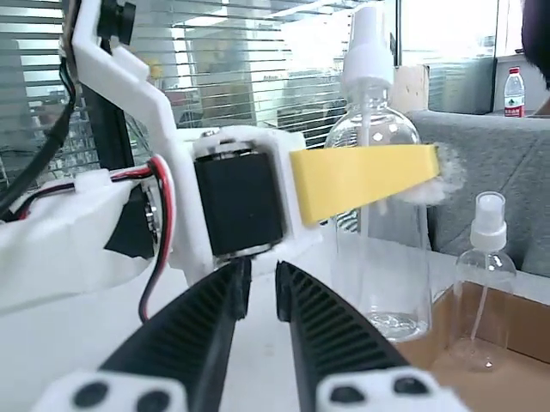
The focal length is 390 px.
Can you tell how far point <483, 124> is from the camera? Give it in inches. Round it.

18 in.

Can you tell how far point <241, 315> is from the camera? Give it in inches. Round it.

5 in.

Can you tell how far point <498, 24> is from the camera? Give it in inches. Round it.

87 in.

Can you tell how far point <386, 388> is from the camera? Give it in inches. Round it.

3 in.

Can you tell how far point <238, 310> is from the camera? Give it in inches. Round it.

5 in.

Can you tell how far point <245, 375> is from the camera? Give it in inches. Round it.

12 in.

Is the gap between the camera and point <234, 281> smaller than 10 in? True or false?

True.

